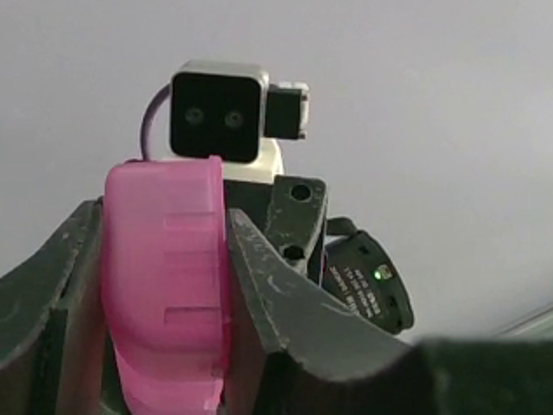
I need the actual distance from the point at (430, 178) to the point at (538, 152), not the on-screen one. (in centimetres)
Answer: 13.0 cm
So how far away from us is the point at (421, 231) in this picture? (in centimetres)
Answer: 86.0 cm
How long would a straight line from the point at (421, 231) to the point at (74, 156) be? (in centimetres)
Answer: 42.6 cm
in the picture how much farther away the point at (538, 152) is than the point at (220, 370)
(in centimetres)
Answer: 72.8 cm
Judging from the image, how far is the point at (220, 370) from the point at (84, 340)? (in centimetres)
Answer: 3.4 cm
